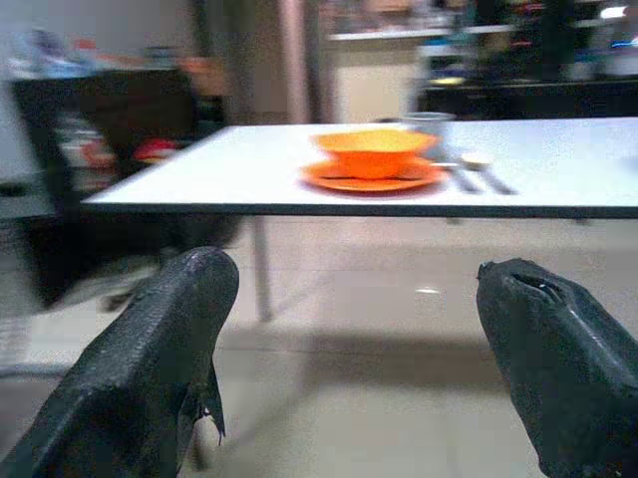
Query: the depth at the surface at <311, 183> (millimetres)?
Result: About 697 mm from the camera.
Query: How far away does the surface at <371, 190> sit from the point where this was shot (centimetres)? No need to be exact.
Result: The surface at <371, 190> sits about 62 cm away.
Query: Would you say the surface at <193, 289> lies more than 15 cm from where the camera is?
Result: nope
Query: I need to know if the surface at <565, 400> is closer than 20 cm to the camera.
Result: yep
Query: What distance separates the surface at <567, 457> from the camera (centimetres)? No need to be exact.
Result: Depth: 7 cm.
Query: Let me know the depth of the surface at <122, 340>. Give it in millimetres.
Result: 64 mm.
